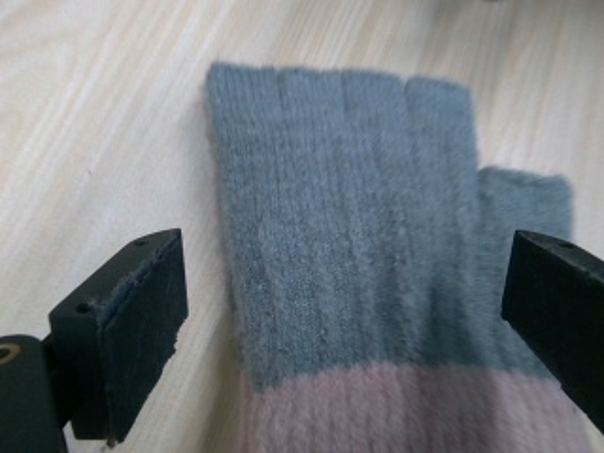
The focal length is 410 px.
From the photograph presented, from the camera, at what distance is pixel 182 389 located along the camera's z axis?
117 mm

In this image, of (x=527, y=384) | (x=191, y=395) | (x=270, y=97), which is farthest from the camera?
(x=270, y=97)

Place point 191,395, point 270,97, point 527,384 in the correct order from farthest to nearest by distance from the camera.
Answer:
point 270,97, point 191,395, point 527,384

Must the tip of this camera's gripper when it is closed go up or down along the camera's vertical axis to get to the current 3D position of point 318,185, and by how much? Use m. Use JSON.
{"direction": "up", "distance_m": 0.019}

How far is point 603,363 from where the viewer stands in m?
0.069

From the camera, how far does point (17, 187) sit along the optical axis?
0.132 meters

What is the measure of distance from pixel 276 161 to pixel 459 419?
0.088m

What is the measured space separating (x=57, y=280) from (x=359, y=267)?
0.091 metres

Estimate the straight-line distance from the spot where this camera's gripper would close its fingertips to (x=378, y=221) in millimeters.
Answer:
21

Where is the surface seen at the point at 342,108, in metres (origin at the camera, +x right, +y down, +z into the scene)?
(0.015, -0.042, 0.145)

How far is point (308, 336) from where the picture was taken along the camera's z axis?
0.374ft

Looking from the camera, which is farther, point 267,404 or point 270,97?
point 270,97

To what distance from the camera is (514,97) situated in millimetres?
170

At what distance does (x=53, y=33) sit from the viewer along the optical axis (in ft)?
0.506

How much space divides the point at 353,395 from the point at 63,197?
0.357 ft

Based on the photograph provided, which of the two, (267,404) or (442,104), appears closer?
(267,404)

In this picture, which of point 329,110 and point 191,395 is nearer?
point 191,395

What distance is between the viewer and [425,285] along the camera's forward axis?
124mm

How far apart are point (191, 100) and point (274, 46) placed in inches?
1.65

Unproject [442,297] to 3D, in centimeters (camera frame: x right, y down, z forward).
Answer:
(4.3, 2.1, 12.3)

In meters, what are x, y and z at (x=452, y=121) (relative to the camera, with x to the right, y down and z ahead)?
(0.055, -0.039, 0.149)

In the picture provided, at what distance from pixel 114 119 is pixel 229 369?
9.5 cm

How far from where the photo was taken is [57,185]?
0.439 feet

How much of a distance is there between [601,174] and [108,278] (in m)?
0.181

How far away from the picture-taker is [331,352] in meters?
0.113

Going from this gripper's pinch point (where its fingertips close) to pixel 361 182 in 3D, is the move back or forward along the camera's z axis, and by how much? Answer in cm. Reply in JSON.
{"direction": "forward", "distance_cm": 2.0}

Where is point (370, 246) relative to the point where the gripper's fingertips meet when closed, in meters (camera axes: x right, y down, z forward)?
(0.009, 0.000, 0.013)
